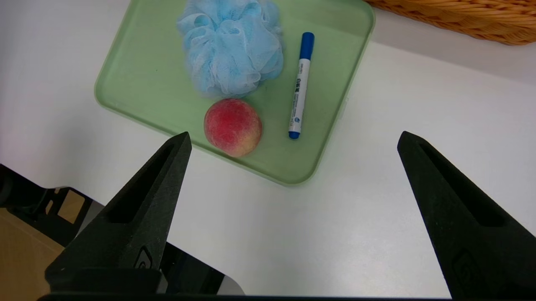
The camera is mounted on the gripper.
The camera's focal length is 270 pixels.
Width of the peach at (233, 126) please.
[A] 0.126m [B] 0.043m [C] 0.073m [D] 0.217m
[C]

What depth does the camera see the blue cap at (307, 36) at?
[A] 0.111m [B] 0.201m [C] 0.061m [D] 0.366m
[D]

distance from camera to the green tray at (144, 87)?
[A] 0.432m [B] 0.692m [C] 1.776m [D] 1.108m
[A]

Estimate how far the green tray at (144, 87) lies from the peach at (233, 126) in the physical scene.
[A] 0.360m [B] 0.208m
[B]

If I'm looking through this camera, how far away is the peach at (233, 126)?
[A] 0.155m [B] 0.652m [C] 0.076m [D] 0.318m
[D]

